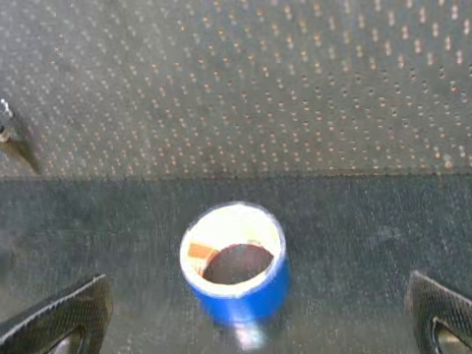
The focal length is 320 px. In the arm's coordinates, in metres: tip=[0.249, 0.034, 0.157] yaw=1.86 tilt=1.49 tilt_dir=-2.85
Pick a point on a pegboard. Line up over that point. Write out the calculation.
Pegboard: at (290, 79)
Spot straight below the gripper: below the picture
Error right in the picture: about 0.011 m
Error up in the picture: about 0.255 m
Picture right, in the arm's axes = (cos(yaw), sin(yaw)) = (cos(1.86), sin(1.86)) = (-0.285, 0.958)
Picture up, in the arm's axes = (-sin(yaw), cos(yaw)) = (-0.958, -0.285)
Move = error right * picture right + error up * picture up = 0.011 * (-0.285, 0.958) + 0.255 * (-0.958, -0.285) = (-0.247, -0.062) m
Goal = tip + move = (0.249, 0.034) + (-0.247, -0.062) = (0.002, -0.028) m
Length of the move = sqrt((-0.247)^2 + (-0.062)^2) = 0.255 m
Lined up to begin with (within 0.02 m)? 0.255 >= 0.02, so no
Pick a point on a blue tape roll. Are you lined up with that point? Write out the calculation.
Blue tape roll: at (236, 265)
Spot straight below the gripper: below the picture
Error right in the picture: about -0.043 m
Error up in the picture: about 0.114 m
Picture right, in the arm's axes = (cos(yaw), sin(yaw)) = (cos(1.86), sin(1.86)) = (-0.285, 0.958)
Picture up, in the arm's axes = (-sin(yaw), cos(yaw)) = (-0.958, -0.285)
Move = error right * picture right + error up * picture up = -0.043 * (-0.285, 0.958) + 0.114 * (-0.958, -0.285) = (-0.097, -0.074) m
Goal = tip + move = (0.249, 0.034) + (-0.097, -0.074) = (0.152, -0.040) m
Length of the move = sqrt((-0.097)^2 + (-0.074)^2) = 0.122 m
Lined up (within 0.02 m)? 0.122 >= 0.02, so no
